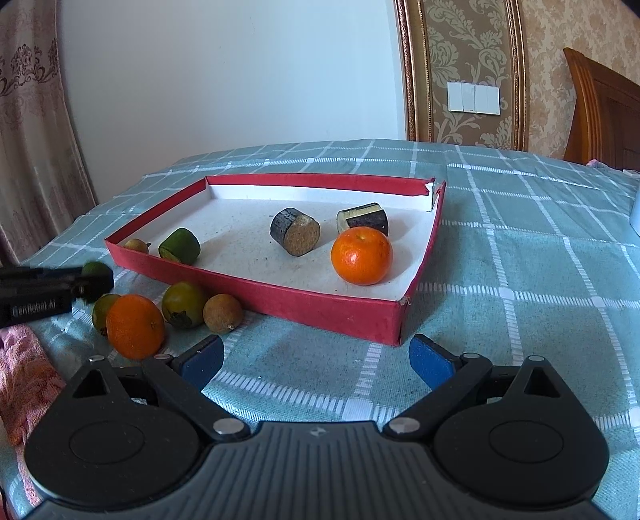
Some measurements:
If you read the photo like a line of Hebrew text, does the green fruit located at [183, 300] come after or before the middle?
After

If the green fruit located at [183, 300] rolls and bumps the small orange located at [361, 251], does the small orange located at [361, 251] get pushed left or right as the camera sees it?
Right

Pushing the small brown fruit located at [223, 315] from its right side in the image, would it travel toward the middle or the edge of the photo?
The edge

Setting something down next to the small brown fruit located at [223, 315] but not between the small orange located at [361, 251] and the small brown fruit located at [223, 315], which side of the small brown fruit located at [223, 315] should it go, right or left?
Left

